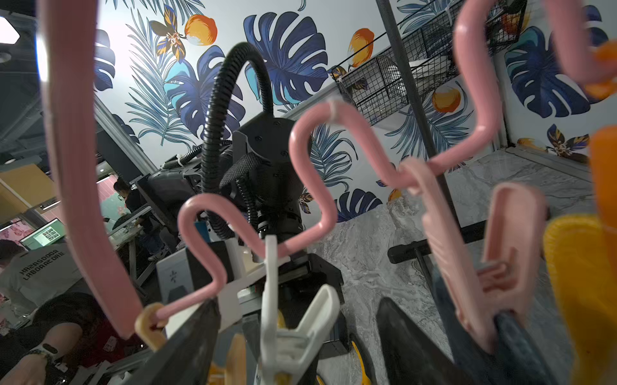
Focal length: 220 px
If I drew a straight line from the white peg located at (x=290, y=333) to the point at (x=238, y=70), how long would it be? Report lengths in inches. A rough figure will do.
The distance is about 5 inches.

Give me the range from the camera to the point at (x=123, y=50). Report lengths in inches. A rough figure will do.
Its depth is about 24 inches.

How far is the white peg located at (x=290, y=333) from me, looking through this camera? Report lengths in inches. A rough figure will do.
That's 4 inches.

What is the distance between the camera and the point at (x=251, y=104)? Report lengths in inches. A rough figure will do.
26 inches.

